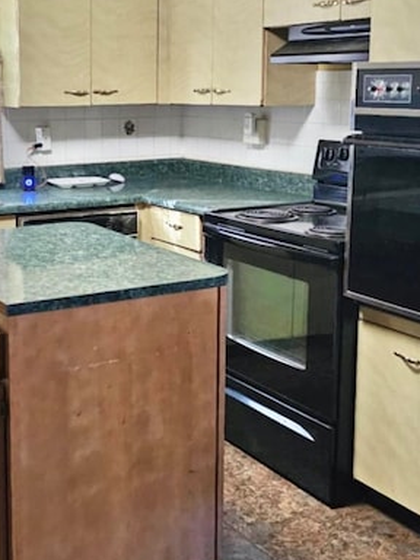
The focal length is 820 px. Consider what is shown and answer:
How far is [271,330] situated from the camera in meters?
3.21

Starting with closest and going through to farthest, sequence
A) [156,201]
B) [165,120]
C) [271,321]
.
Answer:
[271,321]
[156,201]
[165,120]

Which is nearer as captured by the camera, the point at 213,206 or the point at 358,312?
the point at 358,312

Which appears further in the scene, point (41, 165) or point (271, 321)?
point (41, 165)

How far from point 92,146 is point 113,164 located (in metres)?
0.15

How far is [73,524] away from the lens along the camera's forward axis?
6.72ft

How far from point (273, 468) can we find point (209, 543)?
958mm

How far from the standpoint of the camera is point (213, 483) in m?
2.28

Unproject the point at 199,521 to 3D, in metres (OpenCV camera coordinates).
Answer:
(-0.03, 0.64, 2.28)

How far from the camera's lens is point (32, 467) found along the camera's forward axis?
196 cm

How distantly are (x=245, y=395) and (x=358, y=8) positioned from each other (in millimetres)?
1555

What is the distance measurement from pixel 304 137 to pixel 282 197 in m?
0.29

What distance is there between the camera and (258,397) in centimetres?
327

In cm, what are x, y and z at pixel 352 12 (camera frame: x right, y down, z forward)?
(54, -102, 312)

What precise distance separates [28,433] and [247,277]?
1.51 m

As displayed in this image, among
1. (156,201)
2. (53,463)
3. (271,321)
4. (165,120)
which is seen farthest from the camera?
(165,120)

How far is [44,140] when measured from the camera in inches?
166

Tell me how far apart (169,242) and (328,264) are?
3.62ft

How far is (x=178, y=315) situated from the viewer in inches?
82.8

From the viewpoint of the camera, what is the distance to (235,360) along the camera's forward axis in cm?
339

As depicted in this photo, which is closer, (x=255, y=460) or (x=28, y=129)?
(x=255, y=460)

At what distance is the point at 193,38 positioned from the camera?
4022 mm

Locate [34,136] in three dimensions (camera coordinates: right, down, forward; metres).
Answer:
(-0.92, -0.75, 4.21)
